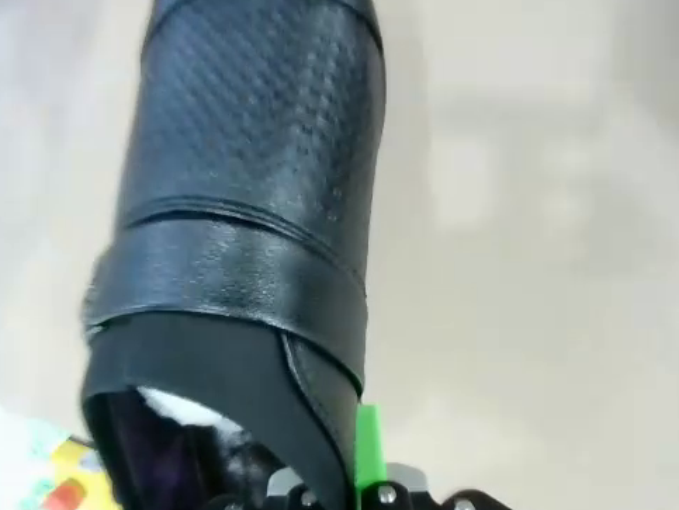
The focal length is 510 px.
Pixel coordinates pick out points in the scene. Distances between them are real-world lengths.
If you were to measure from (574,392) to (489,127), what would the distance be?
0.151m

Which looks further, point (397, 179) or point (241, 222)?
point (397, 179)

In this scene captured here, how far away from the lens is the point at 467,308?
0.852 ft

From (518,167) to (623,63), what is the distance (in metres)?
0.079

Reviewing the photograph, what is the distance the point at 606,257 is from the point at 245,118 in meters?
0.204

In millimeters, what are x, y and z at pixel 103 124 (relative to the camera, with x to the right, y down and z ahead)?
(-140, -80, 277)

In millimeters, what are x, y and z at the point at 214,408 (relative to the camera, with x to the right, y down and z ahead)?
(-24, 29, 93)

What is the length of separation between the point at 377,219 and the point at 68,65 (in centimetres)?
21.4

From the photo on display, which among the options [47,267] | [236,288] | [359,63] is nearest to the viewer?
[236,288]

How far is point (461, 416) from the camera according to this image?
274 mm

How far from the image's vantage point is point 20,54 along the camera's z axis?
277mm

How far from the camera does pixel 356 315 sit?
0.122 m

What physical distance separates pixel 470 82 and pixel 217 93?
156 mm

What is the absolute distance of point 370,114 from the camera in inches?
5.37

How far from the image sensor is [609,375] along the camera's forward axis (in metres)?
0.251

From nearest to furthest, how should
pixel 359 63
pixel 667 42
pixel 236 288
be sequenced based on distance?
1. pixel 236 288
2. pixel 359 63
3. pixel 667 42

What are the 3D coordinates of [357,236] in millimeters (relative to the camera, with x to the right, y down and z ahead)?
(5, -5, 128)

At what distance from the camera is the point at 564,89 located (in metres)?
0.226

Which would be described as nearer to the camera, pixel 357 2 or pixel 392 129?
pixel 357 2

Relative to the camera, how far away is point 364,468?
108mm

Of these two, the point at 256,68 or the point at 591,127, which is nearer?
the point at 256,68

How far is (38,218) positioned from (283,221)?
268 millimetres

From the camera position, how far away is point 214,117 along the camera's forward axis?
0.116 meters
